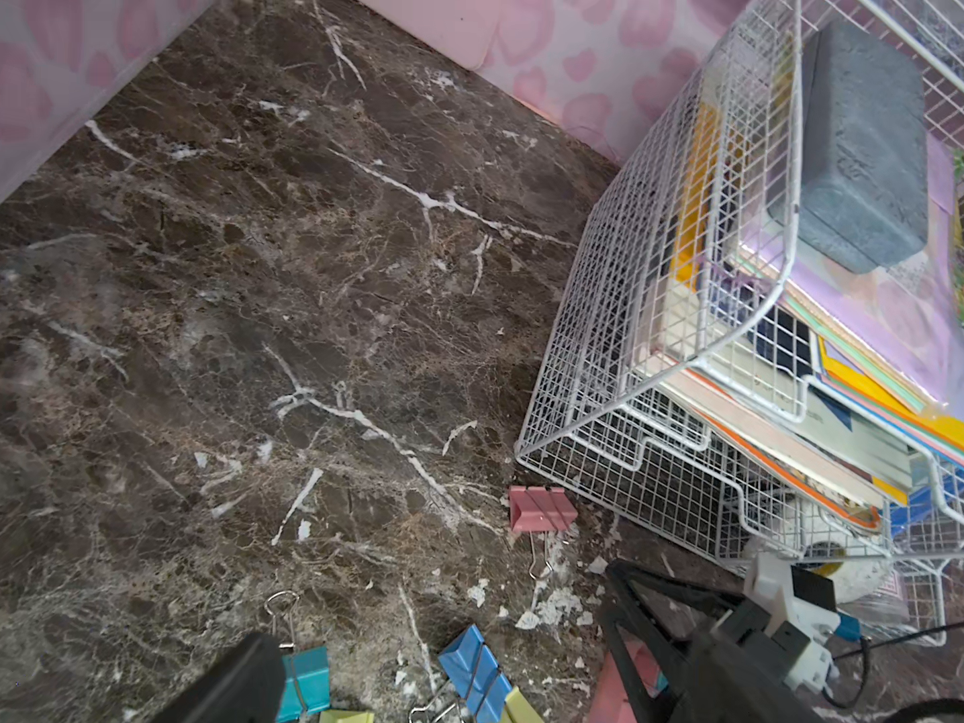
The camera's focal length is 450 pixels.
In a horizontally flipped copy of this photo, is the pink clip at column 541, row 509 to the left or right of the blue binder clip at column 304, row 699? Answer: left
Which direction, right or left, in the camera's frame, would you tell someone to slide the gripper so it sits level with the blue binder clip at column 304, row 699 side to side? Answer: left
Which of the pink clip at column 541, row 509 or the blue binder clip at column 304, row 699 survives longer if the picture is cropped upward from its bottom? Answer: the pink clip
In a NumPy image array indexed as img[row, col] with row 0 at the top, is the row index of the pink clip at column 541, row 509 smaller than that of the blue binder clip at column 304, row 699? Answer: yes
